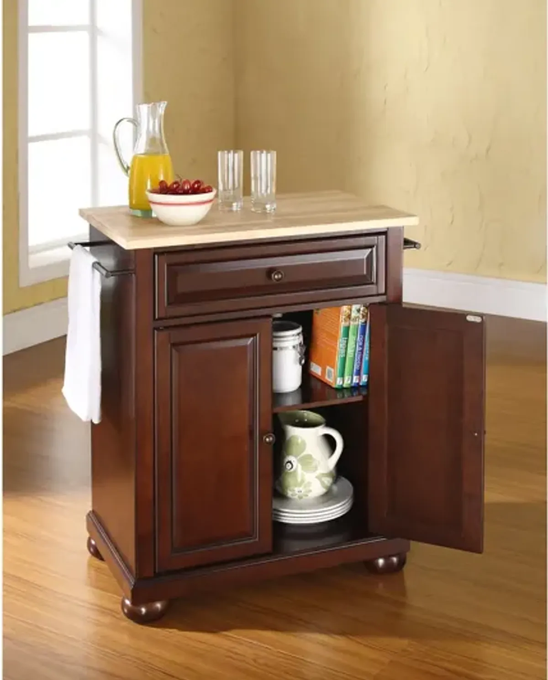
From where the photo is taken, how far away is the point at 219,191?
8.86 ft

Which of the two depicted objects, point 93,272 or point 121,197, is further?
point 121,197

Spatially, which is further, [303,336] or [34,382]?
[34,382]

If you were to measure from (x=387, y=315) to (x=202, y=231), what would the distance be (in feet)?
1.51

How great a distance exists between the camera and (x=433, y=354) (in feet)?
8.57

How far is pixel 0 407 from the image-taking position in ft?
6.25

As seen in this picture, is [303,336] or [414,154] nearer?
[303,336]

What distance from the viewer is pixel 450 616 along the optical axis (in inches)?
104

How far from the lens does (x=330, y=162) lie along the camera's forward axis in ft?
17.8

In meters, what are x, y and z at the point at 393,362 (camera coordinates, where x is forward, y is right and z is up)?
(2.69, 0.26, -0.05)

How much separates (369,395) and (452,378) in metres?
0.22

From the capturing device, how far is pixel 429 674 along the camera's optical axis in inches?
94.9

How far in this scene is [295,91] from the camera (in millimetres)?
5438

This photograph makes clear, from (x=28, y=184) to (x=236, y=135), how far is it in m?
1.24

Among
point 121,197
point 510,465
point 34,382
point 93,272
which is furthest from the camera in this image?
point 121,197

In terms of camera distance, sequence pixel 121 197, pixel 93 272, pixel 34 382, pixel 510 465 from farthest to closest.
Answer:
pixel 121 197, pixel 34 382, pixel 510 465, pixel 93 272

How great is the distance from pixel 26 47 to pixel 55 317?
1029mm

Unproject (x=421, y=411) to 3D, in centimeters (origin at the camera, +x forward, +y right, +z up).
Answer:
(267, 32, -15)

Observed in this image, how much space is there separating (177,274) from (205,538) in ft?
1.89

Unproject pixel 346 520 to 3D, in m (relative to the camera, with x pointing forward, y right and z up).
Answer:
(2.85, 0.17, -0.41)

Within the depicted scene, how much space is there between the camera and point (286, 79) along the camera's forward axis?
5.45 m

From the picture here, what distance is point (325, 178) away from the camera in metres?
5.45

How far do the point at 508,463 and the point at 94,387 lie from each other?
4.65 feet
